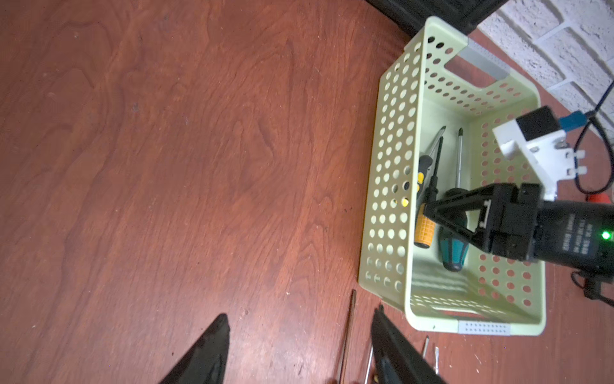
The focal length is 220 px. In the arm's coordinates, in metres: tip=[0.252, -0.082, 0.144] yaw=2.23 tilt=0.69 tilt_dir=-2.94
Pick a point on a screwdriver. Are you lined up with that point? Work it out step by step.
Screwdriver: at (452, 247)
Going straight down, the gripper lands at: (254, 269)
Error right in the image ≈ 0.256 m
Error up in the image ≈ 0.017 m
Image right, in the arm's axes = (cos(yaw), sin(yaw)) = (cos(2.23), sin(2.23)) = (-0.612, 0.790)
Image up, in the arm's axes = (-sin(yaw), cos(yaw)) = (-0.790, -0.612)
Move = error right × image right + error up × image up = 0.256 × (-0.612, 0.790) + 0.017 × (-0.790, -0.612) = (-0.170, 0.192) m
Target = tip + move = (0.252, -0.082) + (-0.170, 0.192) = (0.082, 0.110) m
Length of the move = √((-0.170)² + 0.192²) = 0.256 m
Lined up (within 0.02 m)? 0.256 ≥ 0.02, so no
